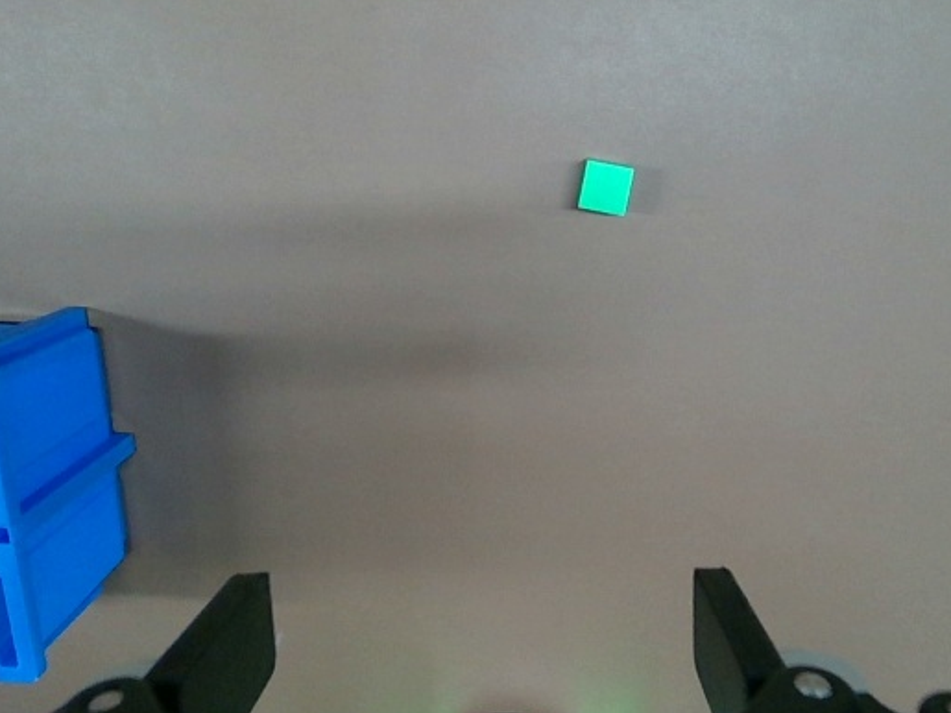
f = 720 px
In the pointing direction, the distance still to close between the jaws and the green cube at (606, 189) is 375 mm.
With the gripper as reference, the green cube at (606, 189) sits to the right.
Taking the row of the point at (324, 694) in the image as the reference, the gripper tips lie above it.
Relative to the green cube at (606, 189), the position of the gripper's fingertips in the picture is lower.
